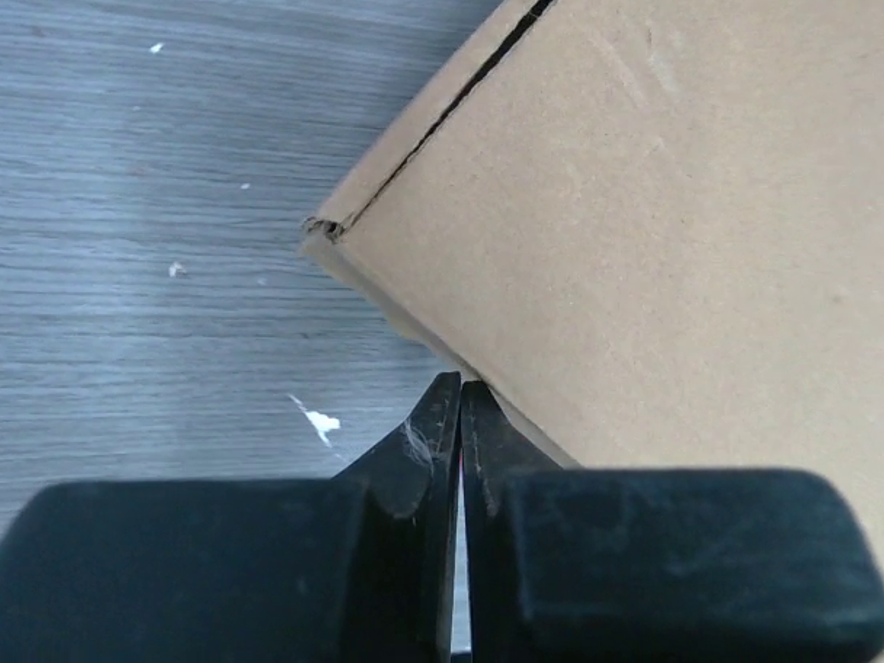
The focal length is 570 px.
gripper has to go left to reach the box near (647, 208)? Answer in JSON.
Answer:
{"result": false}
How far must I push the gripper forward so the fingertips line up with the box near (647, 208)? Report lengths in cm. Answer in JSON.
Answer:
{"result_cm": 6.5}
